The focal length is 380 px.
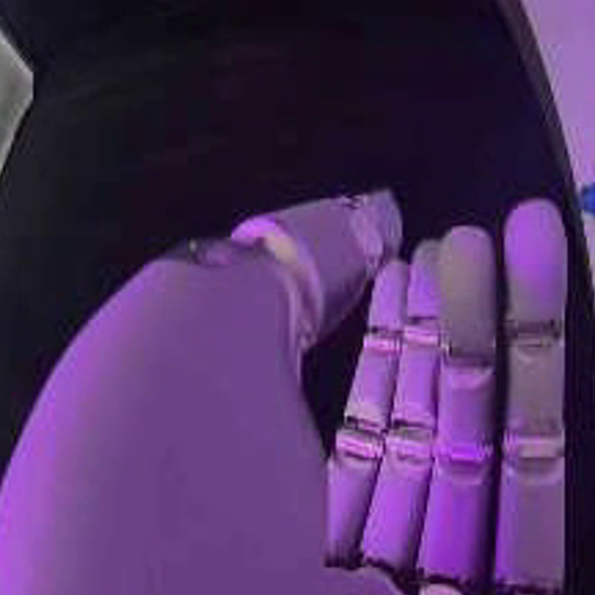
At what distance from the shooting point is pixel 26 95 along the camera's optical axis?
1.418 metres

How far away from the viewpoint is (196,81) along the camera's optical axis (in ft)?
3.341

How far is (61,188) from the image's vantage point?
104.2 centimetres

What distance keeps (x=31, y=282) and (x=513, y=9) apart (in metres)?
1.208

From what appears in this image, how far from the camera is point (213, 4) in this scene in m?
1.176

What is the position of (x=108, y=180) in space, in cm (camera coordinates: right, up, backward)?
(-54.0, 28.1, -97.0)

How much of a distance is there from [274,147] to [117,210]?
442 mm

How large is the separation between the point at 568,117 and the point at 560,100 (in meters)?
0.019

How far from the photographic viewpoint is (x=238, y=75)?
0.967 m

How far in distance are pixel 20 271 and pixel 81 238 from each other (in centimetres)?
27.7

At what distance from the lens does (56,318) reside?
2.772 feet

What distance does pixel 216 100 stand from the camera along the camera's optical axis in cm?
95.5

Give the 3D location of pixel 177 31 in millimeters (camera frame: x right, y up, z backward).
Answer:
(-418, 776, -1175)

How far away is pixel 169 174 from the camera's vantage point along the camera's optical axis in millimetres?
898

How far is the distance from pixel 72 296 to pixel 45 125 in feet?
2.740

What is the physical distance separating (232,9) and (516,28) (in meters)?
1.053

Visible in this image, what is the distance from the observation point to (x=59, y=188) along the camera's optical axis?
3.439 ft

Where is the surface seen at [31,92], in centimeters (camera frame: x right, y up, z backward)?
(-128.8, 85.0, -145.1)
